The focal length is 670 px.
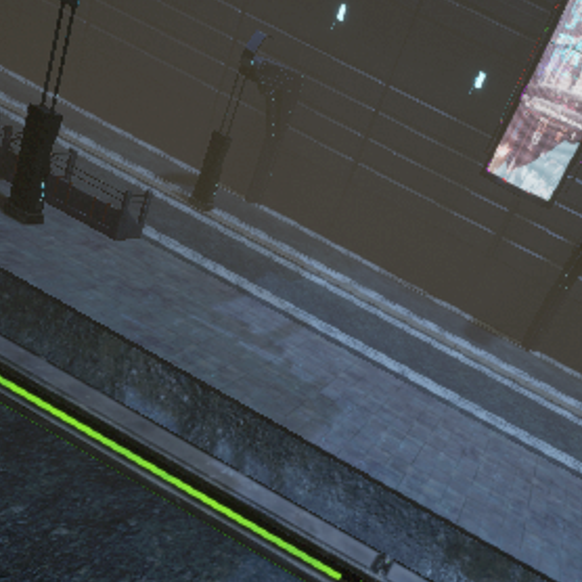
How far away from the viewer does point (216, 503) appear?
1085 cm

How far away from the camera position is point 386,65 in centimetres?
2535

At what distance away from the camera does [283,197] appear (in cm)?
2768

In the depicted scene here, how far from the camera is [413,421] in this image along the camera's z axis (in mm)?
14437

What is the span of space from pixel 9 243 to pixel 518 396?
43.7 ft

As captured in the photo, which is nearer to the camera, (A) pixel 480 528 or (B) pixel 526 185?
(A) pixel 480 528

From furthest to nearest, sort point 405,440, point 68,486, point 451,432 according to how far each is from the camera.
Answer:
point 451,432 → point 405,440 → point 68,486

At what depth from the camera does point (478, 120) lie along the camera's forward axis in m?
24.2

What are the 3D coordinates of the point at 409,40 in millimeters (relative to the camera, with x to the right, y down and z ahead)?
(4309, -8451, 24900)

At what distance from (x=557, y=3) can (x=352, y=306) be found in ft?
39.3

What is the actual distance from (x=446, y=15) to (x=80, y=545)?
21051mm

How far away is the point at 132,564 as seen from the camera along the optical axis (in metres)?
9.37

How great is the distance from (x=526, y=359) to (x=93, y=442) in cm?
1607

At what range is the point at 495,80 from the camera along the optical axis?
23.8m

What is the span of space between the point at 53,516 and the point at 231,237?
13.3 meters

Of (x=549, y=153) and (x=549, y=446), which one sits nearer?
(x=549, y=446)

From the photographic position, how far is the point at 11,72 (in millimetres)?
31509

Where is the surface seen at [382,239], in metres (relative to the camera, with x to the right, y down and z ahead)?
(3.62, -1.82, 26.26)

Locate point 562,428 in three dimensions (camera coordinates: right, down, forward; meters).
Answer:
(7.62, 3.82, 17.59)

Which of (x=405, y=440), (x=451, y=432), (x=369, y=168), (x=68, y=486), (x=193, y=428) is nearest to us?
(x=68, y=486)

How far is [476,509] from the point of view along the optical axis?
11811 millimetres

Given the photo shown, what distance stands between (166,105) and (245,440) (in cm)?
1984

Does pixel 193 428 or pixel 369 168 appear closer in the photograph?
pixel 193 428
